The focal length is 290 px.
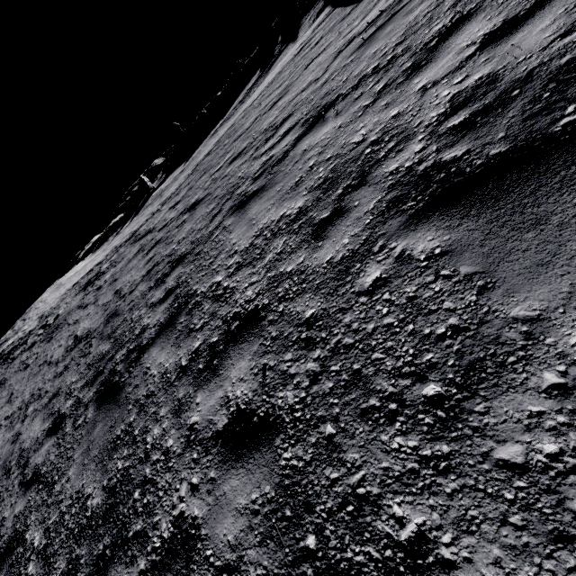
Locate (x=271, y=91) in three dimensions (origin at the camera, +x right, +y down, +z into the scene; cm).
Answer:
(-72, -846, 1238)

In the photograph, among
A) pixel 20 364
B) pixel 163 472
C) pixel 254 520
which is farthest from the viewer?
pixel 20 364

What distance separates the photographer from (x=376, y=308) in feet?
6.20

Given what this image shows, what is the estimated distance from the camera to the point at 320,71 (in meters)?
7.12

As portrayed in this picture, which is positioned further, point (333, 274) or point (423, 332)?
point (333, 274)

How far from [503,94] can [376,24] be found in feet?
18.0

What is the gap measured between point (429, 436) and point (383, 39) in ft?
20.6

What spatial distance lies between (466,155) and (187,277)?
4.57 metres

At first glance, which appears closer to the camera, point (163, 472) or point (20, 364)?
point (163, 472)

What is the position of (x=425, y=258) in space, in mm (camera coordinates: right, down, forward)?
(868, -185, 1822)

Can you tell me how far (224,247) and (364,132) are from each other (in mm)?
2632

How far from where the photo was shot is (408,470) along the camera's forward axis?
4.28ft

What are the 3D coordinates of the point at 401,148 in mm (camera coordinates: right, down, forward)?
(1059, -1302, 2680)

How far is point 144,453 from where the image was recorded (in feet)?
9.87

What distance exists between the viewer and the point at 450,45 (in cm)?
315

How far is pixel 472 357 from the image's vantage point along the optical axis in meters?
1.36

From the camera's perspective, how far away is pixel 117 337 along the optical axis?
6.55 m

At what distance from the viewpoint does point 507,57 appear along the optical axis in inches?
92.4

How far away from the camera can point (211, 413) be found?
256 centimetres

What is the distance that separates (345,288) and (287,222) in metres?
1.65

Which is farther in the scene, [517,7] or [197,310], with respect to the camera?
[197,310]

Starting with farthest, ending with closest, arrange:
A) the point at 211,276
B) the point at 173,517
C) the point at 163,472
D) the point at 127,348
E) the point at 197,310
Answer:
1. the point at 127,348
2. the point at 211,276
3. the point at 197,310
4. the point at 163,472
5. the point at 173,517

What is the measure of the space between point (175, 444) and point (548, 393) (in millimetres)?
2814
